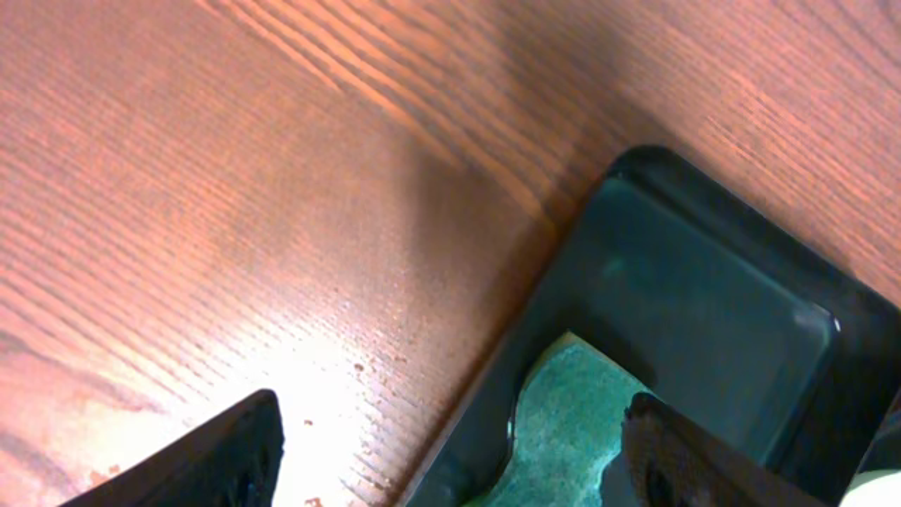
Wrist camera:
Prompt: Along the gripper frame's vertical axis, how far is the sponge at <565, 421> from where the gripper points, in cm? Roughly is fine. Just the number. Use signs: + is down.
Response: 10

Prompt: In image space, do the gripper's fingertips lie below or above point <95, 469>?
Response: above

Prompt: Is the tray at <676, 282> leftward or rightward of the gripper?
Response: right

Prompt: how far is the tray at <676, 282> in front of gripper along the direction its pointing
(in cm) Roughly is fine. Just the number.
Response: 16

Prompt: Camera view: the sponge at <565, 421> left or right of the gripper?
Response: right

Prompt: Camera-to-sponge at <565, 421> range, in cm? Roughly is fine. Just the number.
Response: 22

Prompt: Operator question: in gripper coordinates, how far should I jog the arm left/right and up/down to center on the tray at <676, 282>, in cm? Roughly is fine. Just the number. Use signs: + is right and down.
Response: [13, 6]

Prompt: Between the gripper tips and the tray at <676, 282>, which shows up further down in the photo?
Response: the gripper tips

